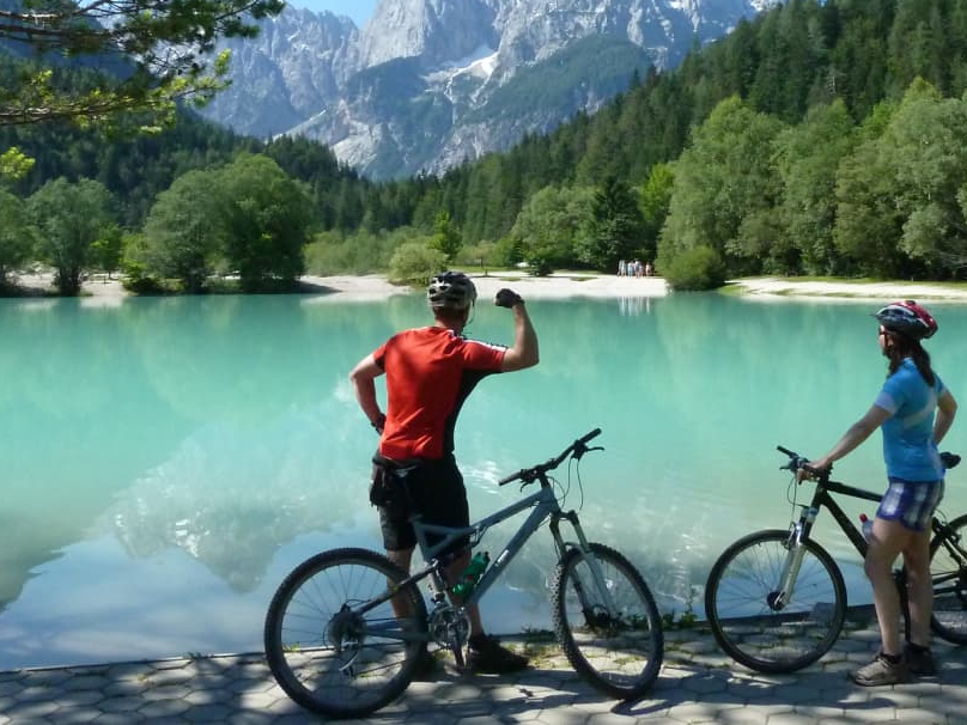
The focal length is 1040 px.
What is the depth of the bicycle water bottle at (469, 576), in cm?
460.2
